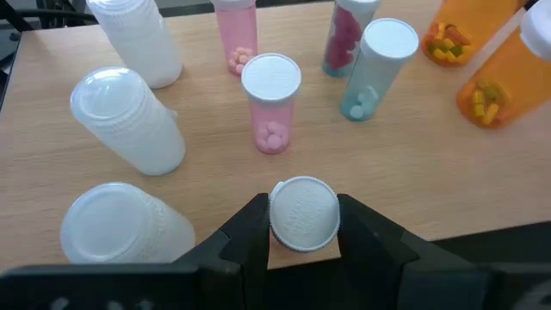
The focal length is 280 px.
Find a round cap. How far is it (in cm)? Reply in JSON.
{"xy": [305, 215], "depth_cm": 9.8}
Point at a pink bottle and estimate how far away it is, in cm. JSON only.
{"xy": [270, 77], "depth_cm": 12.1}
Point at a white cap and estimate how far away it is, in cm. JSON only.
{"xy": [536, 18], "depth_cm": 13.2}
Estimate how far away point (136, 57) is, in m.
0.166
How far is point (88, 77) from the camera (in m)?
0.119
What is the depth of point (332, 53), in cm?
18.3
